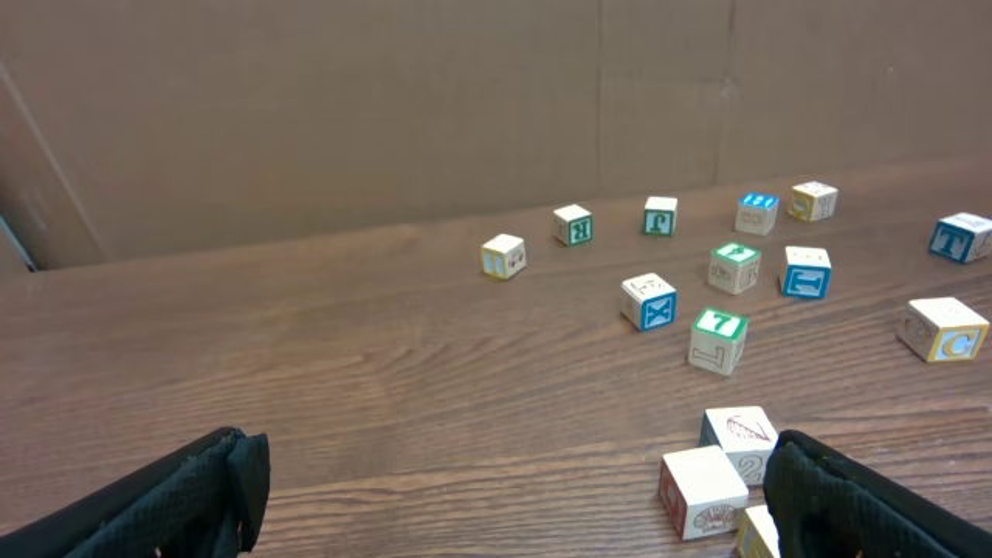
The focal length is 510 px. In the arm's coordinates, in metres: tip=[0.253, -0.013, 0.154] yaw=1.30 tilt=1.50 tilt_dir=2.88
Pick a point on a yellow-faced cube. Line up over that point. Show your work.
Yellow-faced cube: pixel (504, 254)
Where the gripper would land: below the image
Gap right in the image ≈ -0.008 m
Gap up in the image ≈ 0.346 m
Image right, in the arm's axes = (cos(yaw), sin(yaw)) = (cos(1.30), sin(1.30)) = (0.267, 0.964)
Image up, in the arm's axes = (-sin(yaw), cos(yaw)) = (-0.964, 0.267)
Move = gap right · image right + gap up · image up = -0.008 · (0.267, 0.964) + 0.346 · (-0.964, 0.267) = (-0.336, 0.085) m
Target = tip + move = (0.253, -0.013) + (-0.336, 0.085) = (-0.083, 0.072) m
Length of the move = √((-0.336)² + 0.085²) = 0.347 m
Already lined up (within 0.02 m)? 0.347 ≥ 0.02, so no
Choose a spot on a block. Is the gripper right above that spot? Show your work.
Block: pixel (941, 327)
Where the gripper would land: below the image
Gap right in the image ≈ 0.269 m
Gap up in the image ≈ 0.193 m
Image right, in the arm's axes = (cos(yaw), sin(yaw)) = (cos(1.30), sin(1.30)) = (0.267, 0.964)
Image up, in the arm's axes = (-sin(yaw), cos(yaw)) = (-0.964, 0.267)
Move = gap right · image right + gap up · image up = 0.269 · (0.267, 0.964) + 0.193 · (-0.964, 0.267) = (-0.114, 0.311) m
Target = tip + move = (0.253, -0.013) + (-0.114, 0.311) = (0.139, 0.298) m
Length of the move = √((-0.114)² + 0.311²) = 0.331 m
Lined up (within 0.02 m)? 0.331 ≥ 0.02, so no
